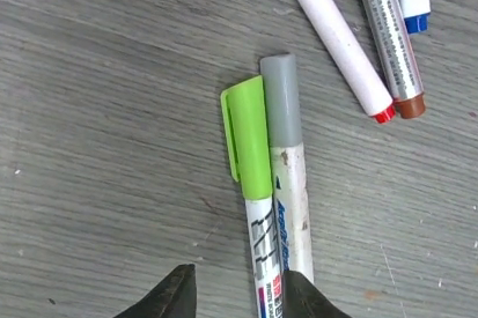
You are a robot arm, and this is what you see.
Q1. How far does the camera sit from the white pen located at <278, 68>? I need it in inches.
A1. 5.9 inches.

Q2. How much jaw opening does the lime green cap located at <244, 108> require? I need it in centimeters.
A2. 1.5 centimeters.

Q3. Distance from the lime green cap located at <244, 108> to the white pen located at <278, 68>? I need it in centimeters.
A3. 1.7 centimeters.

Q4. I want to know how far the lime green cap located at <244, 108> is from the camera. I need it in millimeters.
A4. 151 millimeters.

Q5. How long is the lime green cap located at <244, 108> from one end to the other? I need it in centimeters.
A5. 4.1 centimeters.

